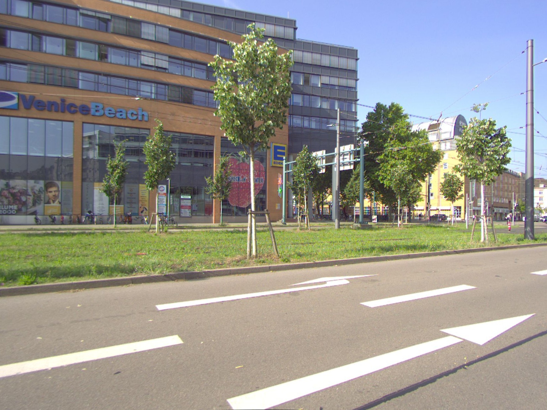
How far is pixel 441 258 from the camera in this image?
32.4 ft

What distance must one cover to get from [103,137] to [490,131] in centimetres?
3870

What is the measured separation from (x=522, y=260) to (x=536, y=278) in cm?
292

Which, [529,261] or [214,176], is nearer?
[529,261]

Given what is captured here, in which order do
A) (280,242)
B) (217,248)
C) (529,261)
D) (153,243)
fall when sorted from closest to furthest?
(529,261) → (217,248) → (153,243) → (280,242)

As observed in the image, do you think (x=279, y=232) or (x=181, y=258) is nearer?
(x=181, y=258)

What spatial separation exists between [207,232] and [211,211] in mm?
21565

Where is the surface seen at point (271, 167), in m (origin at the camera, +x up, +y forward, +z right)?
(4.91, 45.76, -0.27)

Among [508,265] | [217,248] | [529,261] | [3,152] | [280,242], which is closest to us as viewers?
[508,265]

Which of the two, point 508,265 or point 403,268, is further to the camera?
point 508,265

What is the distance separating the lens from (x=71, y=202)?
3459cm

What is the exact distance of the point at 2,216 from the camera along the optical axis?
108 ft

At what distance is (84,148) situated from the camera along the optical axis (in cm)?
4026

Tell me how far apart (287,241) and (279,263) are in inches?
295

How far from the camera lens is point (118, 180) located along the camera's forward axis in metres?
29.8

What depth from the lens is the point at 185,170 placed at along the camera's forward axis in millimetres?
40006

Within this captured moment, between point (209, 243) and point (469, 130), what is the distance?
12408mm

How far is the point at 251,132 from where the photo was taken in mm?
9163

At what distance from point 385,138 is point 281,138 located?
66.8 feet

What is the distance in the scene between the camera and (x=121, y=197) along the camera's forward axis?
3682 cm

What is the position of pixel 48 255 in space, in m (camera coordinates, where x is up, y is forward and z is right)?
(-1.37, 9.36, -6.38)

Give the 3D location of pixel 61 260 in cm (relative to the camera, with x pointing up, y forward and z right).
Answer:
(-137, 854, -548)

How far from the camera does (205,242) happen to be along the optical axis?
1466 centimetres
